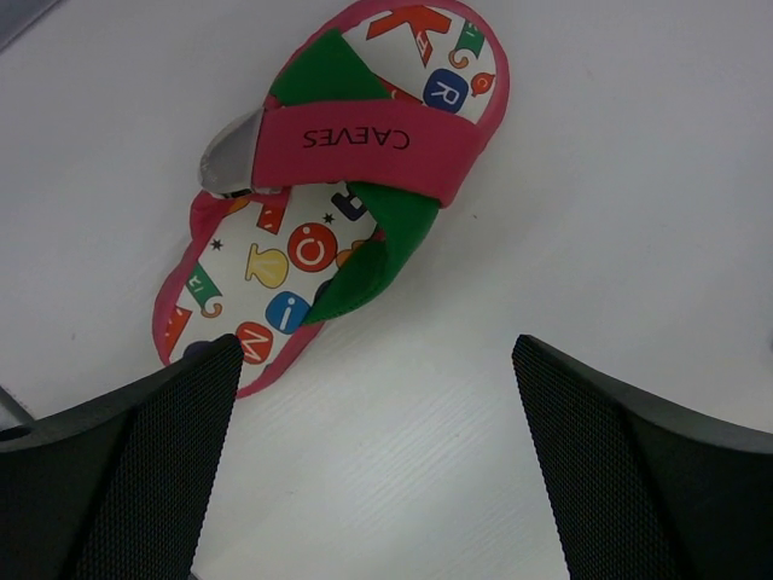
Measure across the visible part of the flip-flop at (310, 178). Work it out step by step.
Real size ≈ 10.0 cm
Edges: (245, 117), (402, 265)
Size in pixels = sqrt((402 - 245)^2 + (265 - 117)^2) = 216 px
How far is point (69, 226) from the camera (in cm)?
27.2
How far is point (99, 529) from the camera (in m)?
0.08
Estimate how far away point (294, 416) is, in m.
0.30
